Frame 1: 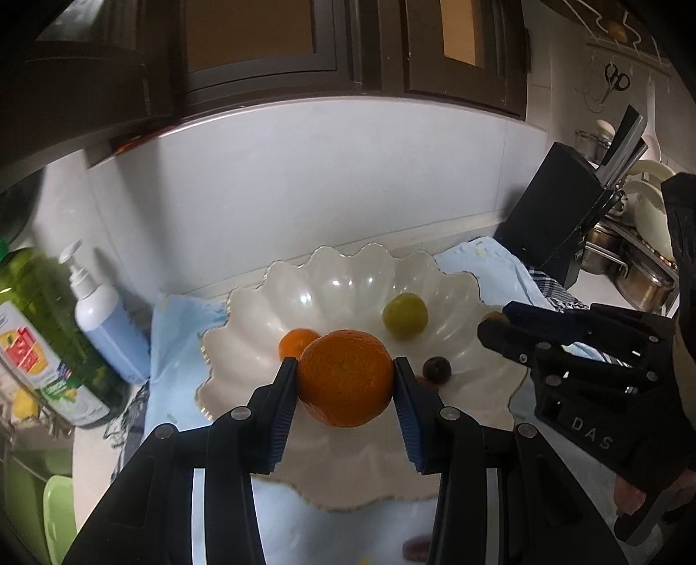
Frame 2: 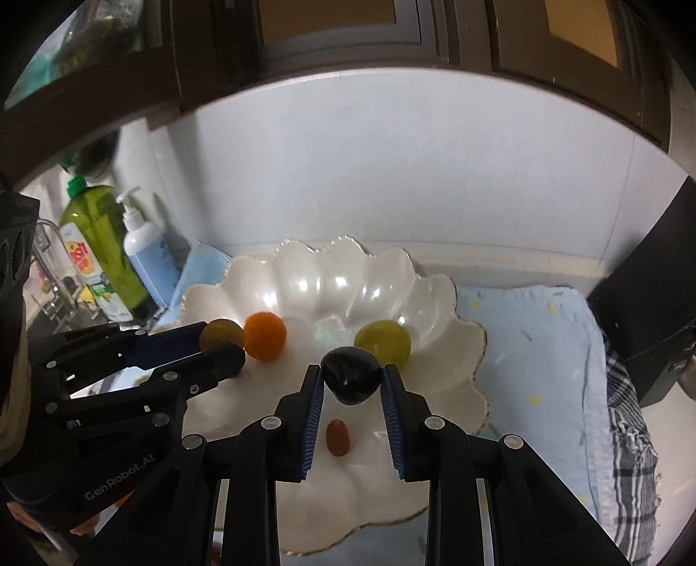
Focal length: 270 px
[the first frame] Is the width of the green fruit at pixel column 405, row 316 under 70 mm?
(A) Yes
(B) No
A
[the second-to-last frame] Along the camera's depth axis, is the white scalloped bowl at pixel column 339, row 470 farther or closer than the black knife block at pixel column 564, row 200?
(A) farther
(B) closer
B
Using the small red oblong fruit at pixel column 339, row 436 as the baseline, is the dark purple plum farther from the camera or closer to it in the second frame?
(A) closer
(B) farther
A
